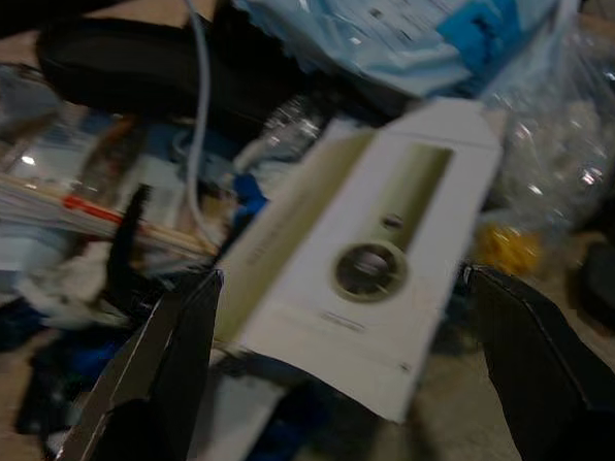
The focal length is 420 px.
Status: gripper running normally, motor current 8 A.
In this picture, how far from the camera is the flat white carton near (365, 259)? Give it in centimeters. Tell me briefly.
Somewhere near 15.3 cm.
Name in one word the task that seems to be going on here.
Sorting
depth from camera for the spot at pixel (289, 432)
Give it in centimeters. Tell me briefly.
About 16.8 cm from the camera.
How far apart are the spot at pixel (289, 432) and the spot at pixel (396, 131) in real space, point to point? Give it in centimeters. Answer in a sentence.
The distance is about 14.4 cm.
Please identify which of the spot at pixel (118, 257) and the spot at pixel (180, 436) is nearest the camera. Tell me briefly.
Should be the spot at pixel (180, 436).
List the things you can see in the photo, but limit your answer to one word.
Packaging
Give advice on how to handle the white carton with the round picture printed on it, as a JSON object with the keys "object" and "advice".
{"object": "white carton", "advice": "Grip it gently by its sides so the thin card doesn't crush."}
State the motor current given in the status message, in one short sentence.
The motor current is 8 A.
